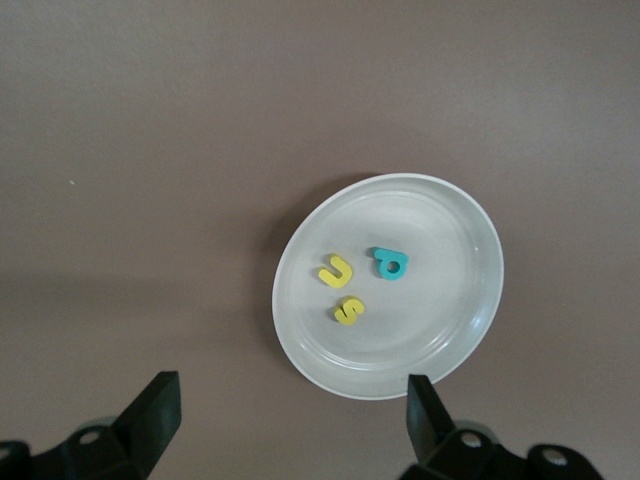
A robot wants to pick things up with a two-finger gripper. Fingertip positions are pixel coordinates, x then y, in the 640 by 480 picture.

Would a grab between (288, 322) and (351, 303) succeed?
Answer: No

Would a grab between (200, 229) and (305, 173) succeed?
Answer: No

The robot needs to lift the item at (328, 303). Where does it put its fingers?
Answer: [[268, 328], [370, 298]]

